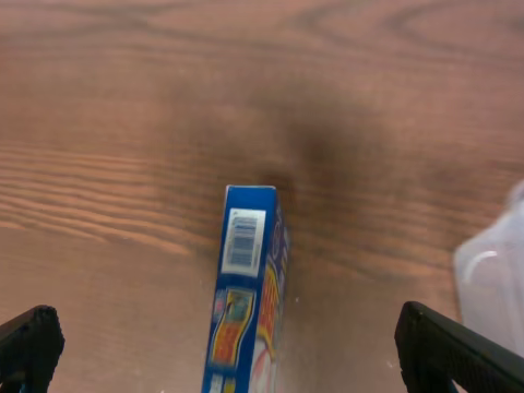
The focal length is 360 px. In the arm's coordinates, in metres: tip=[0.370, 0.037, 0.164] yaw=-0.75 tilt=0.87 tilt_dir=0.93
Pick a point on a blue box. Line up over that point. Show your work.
Blue box: pixel (250, 288)
Spot straight below the gripper: (236, 333)
Offset right in the picture ≈ 0.007 m
Offset up in the picture ≈ 0.020 m
Picture right, in the arm's axes = (cos(yaw), sin(yaw)) = (cos(-0.75), sin(-0.75)) = (0.732, -0.682)
Picture up, in the arm's axes = (-sin(yaw), cos(yaw)) = (0.682, 0.732)
Move = offset right × picture right + offset up × picture up = 0.007 × (0.732, -0.682) + 0.020 × (0.682, 0.732) = (0.019, 0.010) m
New position = tip + move = (0.370, 0.037) + (0.019, 0.010) = (0.389, 0.047) m
Length of the move = √(0.019² + 0.010²) = 0.021 m
Lined up before moving (within 0.02 m)? 0.021 ≥ 0.02, so no
